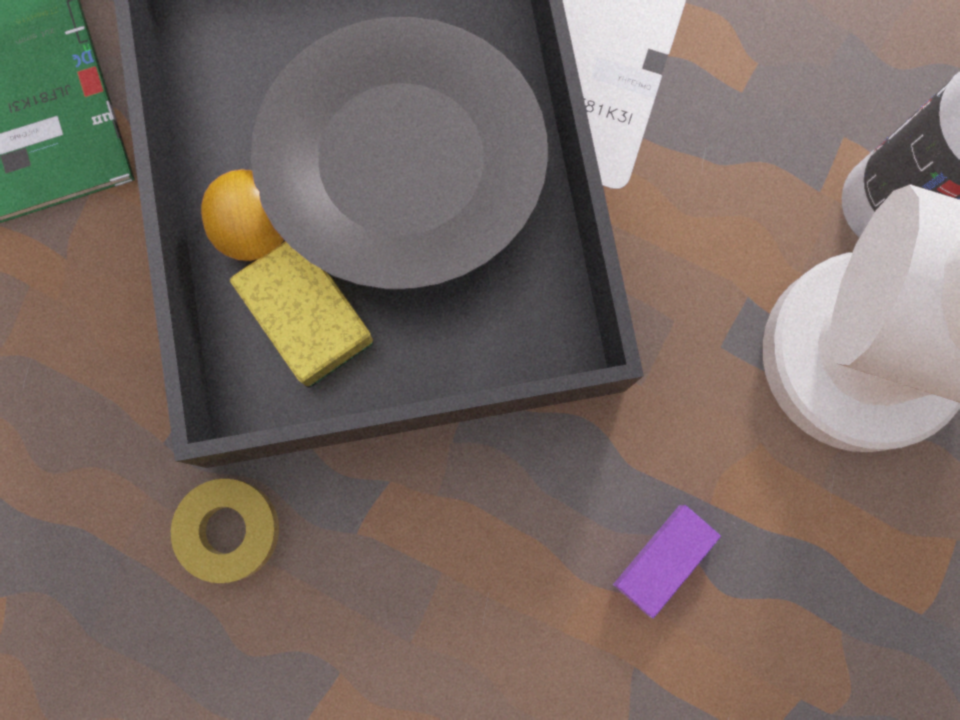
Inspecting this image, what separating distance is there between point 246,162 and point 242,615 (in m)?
0.324

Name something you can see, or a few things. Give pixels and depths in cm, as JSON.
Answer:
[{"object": "block", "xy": [667, 560], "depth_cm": 65.1}, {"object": "sponge", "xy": [302, 313], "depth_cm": 66.0}]

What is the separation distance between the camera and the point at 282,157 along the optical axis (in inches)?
25.96

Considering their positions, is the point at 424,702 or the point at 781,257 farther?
the point at 781,257

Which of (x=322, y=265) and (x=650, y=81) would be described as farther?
(x=650, y=81)

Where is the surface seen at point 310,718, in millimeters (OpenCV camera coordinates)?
(-114, 241, 651)

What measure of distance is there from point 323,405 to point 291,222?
0.428 feet

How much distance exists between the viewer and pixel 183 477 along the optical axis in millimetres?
676

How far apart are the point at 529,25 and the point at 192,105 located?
0.260 metres

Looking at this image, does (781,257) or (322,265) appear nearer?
(322,265)

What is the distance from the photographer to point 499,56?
0.674m

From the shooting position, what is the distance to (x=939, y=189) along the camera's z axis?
601mm

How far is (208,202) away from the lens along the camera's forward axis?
2.122 ft

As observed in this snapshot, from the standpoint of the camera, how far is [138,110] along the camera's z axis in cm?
64.2

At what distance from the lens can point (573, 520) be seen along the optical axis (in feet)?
2.217

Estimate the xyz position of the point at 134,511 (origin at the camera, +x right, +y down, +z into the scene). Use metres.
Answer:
(-0.240, 0.105, 0.672)

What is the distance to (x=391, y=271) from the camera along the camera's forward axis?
0.638 metres

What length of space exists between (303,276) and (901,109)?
1.523 feet
